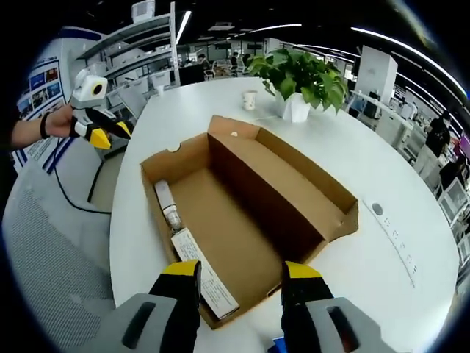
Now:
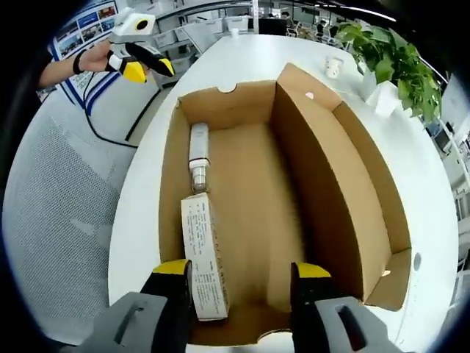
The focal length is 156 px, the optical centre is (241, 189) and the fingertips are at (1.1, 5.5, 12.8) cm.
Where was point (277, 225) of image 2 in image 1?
[244, 235]
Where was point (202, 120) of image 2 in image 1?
[161, 177]
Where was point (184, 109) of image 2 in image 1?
[147, 171]
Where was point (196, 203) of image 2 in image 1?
[182, 236]
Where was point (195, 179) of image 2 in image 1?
[172, 221]
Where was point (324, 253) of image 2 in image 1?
[284, 238]
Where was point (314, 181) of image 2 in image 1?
[256, 193]
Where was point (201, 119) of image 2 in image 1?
[160, 177]
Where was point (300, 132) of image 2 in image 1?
[236, 166]
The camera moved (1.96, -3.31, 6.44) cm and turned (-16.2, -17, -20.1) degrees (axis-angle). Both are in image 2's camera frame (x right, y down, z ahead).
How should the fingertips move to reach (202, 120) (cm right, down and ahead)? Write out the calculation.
Same point in image 1: (161, 177)
Lens distortion: too large to triangulate
Depth by eye: about 23.7 cm
Right of the camera: about -6.5 cm
Down from the camera: about -11.7 cm
From the fingertips = (right, down, depth) - fingertips = (-6.5, -11.7, 23.7) - (1.1, 5.5, 12.8) = (-7.6, -17.2, 10.9) cm
Between the fingers? no
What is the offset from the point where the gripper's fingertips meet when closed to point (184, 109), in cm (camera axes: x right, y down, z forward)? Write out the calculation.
Same point in image 1: (147, 171)
Lens distortion: too large to triangulate
Depth by eye: about 20.8 cm
Right of the camera: about -8.8 cm
Down from the camera: about -12.6 cm
From the fingertips = (right, down, depth) - fingertips = (-8.8, -12.6, 20.8) - (1.1, 5.5, 12.8) = (-9.9, -18.1, 8.0) cm
Between the fingers? no
